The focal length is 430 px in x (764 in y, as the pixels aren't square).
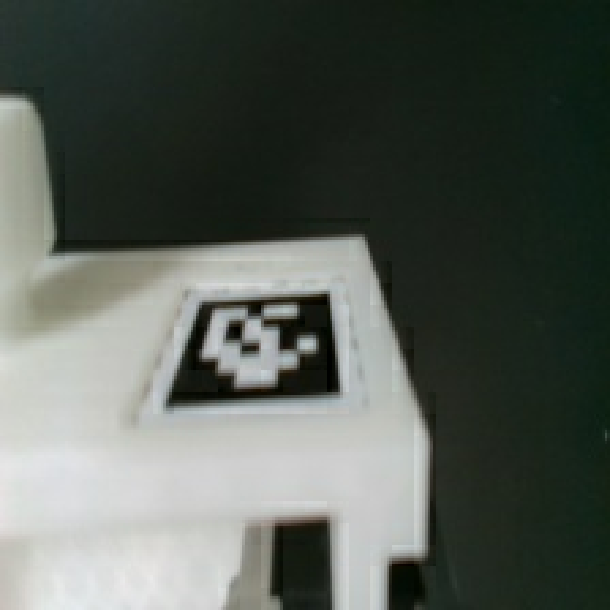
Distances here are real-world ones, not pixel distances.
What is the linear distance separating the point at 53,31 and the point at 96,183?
2.4 cm

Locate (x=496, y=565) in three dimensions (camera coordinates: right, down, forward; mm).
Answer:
(68, 54, 157)

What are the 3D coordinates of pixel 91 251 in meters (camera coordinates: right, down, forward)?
(-0.062, -0.008, 0.123)

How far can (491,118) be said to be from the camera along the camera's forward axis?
0.411 feet

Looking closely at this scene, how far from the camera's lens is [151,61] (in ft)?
0.377

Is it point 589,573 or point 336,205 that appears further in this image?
point 589,573

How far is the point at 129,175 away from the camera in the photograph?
0.120m

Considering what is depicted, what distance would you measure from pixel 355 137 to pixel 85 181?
76mm

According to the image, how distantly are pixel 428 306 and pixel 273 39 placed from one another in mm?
65

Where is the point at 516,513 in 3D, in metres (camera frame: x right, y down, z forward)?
(0.073, 0.043, 0.153)

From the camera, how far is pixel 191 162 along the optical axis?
0.397 ft

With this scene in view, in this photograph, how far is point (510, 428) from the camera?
14.6cm

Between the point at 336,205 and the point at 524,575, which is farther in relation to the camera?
the point at 524,575

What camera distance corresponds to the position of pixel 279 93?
4.70 inches

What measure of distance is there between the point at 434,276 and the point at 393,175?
0.023 m

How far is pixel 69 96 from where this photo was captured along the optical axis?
0.377ft

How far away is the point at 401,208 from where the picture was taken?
0.422 ft

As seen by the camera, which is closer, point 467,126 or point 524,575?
point 467,126

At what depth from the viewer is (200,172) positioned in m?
0.122

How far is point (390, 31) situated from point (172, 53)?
0.059 metres

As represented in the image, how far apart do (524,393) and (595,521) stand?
0.145 feet
